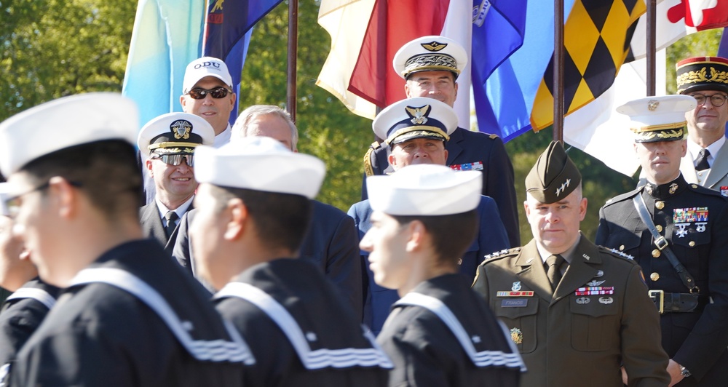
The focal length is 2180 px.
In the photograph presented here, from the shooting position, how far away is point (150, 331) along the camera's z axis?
4262 millimetres

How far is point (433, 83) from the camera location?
1277cm

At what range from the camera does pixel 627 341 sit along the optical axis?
1006 cm

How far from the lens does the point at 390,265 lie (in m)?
6.43

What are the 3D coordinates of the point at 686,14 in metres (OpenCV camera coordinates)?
(2.67, -1.49, 18.03)

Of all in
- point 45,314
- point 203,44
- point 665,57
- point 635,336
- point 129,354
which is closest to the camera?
point 129,354

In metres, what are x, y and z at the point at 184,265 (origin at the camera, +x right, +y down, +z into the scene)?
(-0.83, 0.33, 10.09)

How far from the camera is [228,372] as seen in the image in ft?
15.3

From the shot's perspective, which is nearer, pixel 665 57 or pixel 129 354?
pixel 129 354

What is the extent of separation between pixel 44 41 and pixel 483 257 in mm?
28435

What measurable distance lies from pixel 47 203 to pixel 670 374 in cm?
702

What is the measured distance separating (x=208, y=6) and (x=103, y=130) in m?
11.4

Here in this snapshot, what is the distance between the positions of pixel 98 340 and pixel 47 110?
24.0 inches

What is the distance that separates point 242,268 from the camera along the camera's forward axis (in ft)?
17.5

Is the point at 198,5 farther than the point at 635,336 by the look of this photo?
Yes

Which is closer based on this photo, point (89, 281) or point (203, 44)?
point (89, 281)

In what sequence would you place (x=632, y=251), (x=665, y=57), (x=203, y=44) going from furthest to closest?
1. (x=665, y=57)
2. (x=203, y=44)
3. (x=632, y=251)

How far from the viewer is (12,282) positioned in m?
7.77

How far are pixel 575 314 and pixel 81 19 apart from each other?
31227 millimetres

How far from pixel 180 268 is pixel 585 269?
5.88m

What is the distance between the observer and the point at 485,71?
57.4 ft

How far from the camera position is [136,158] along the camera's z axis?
4797 mm

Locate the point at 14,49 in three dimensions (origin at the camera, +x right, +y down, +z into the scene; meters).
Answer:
(-5.93, -2.44, 36.94)
